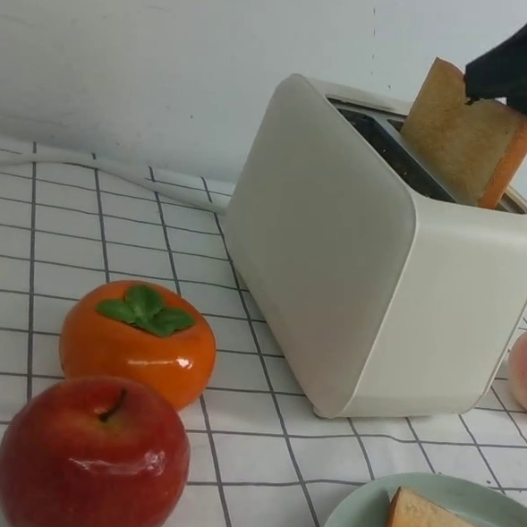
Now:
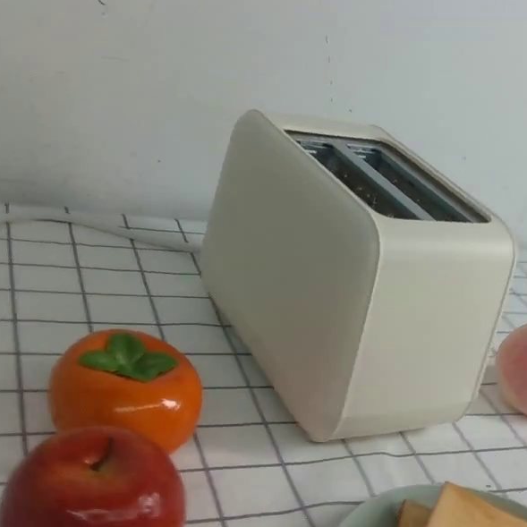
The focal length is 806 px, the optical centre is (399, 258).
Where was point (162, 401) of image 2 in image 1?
[176, 358]
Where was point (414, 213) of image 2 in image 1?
[452, 196]
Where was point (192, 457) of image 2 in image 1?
[197, 418]
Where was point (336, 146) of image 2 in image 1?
[377, 119]
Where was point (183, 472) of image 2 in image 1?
[189, 433]
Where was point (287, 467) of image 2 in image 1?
[290, 439]
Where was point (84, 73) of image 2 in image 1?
[125, 19]
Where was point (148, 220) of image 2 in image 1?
[175, 175]
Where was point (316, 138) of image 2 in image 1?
[357, 109]
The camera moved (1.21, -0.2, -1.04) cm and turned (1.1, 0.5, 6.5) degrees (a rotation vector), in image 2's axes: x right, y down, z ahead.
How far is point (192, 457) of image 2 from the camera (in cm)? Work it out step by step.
Match in image 1: (197, 418)
Lens distortion: small
Without the rotation = (197, 418) rotated by (-1.1, -0.5, -6.5) degrees = (209, 457)
Parallax in x = 209 − 192 = 17 px
Pixels from centre = 209 − 399 = -190 px
Depth = (focal length × move right − pixels from centre × move ahead) ÷ parallax = (806 × 1.21 − (-190) × (-1.04)) ÷ 17 = (975.26 − 197.6) ÷ 17 = 777.66 ÷ 17 = 45.7 cm
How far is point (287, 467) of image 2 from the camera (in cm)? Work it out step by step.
Match in image 1: (290, 439)
Lens distortion: small
Without the rotation = (290, 439) rotated by (-1.1, -0.5, -6.5) degrees = (305, 467)
Parallax in x = 305 − 287 = 18 px
Pixels from centre = 305 − 399 = -94 px
Depth = (focal length × move right − pixels from centre × move ahead) ÷ parallax = (806 × 1.21 − (-94) × (-1.04)) ÷ 18 = (975.26 − 97.76) ÷ 18 = 877.5 ÷ 18 = 48.8 cm
